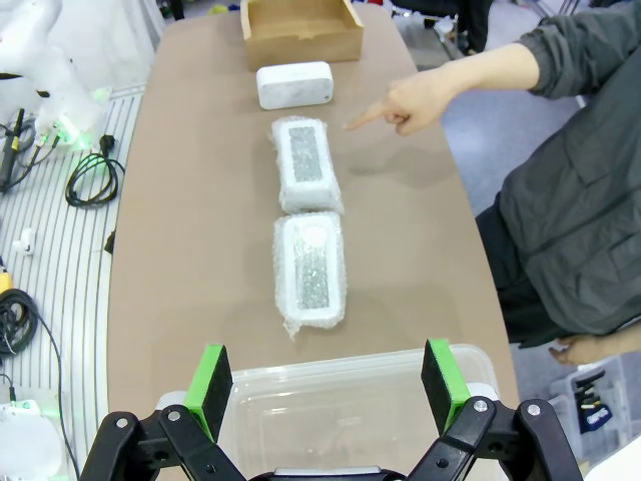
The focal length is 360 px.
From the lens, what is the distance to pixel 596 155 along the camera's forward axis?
0.437m

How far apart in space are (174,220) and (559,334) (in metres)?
0.802

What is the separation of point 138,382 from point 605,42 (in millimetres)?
862

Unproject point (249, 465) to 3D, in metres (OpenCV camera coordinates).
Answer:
(-0.094, 0.285, 0.414)

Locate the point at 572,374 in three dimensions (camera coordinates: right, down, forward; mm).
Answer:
(1063, 536, 1223)

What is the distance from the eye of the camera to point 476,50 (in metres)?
2.134

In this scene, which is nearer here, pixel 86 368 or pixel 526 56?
pixel 526 56

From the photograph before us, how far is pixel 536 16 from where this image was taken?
271.0 cm

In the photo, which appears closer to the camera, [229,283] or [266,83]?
[229,283]

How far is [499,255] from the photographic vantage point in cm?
72.5

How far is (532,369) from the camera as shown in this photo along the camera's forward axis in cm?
135.6

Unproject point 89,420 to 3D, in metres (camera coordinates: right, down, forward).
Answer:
(-0.434, 0.324, 0.532)

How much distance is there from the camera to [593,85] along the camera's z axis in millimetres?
433

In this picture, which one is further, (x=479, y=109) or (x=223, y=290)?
(x=479, y=109)

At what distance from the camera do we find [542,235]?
1.903 feet

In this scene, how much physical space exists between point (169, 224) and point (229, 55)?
0.436 meters

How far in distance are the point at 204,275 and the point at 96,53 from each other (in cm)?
187.6

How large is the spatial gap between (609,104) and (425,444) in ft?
1.853

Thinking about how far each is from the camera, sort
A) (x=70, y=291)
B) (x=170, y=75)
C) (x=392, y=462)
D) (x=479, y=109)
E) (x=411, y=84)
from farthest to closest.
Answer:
(x=479, y=109) > (x=170, y=75) > (x=70, y=291) > (x=411, y=84) > (x=392, y=462)

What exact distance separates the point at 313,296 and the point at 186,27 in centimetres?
79.4

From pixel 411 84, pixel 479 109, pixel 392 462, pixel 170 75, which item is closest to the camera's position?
pixel 392 462

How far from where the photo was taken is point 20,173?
750 millimetres

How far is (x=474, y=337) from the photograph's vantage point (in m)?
0.492
